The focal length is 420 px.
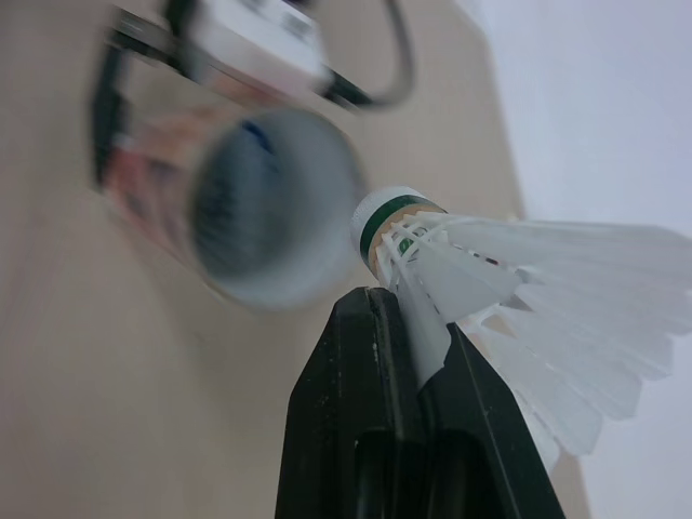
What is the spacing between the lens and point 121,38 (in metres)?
0.175

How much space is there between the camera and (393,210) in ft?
0.359

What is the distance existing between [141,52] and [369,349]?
0.177 metres

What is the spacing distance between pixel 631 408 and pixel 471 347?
73mm

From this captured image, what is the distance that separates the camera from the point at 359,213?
118 mm

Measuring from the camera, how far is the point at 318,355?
0.069 meters

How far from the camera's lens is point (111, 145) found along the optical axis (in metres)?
0.195

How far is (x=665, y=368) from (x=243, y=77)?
6.20 inches

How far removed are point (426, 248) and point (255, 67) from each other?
103 mm

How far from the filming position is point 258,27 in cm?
14.5

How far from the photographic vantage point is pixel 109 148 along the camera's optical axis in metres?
0.196

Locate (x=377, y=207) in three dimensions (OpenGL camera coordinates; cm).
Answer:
(0.8, 1.4, -11.3)

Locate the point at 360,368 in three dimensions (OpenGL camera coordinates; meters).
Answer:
(0.002, -0.016, -0.064)

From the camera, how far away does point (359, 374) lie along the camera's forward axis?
63 millimetres
